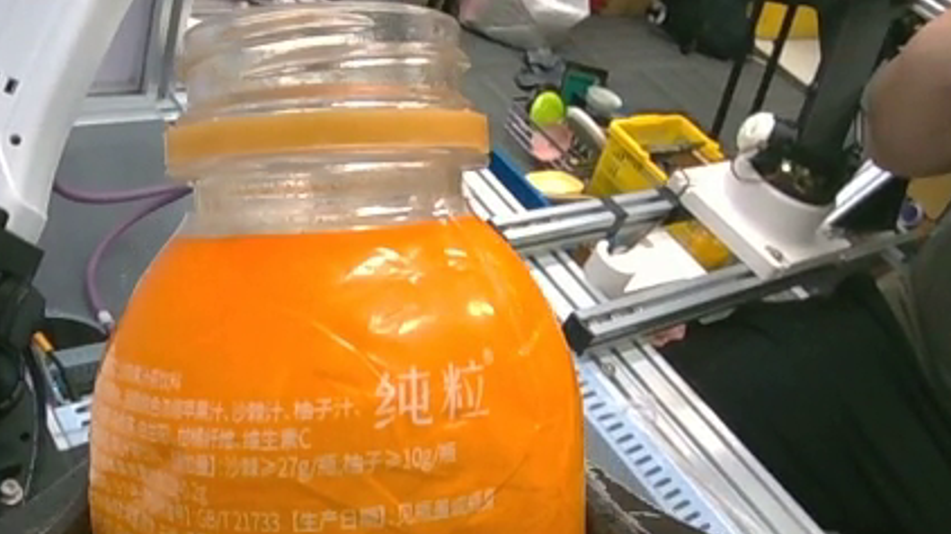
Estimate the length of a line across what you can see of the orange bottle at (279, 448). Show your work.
Real size ≈ 6.1 cm
Edges: (93, 448), (582, 448)
Apparent size = 582 - 93 = 489 px
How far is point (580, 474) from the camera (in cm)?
11.4
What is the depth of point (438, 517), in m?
0.10
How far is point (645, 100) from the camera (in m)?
3.07
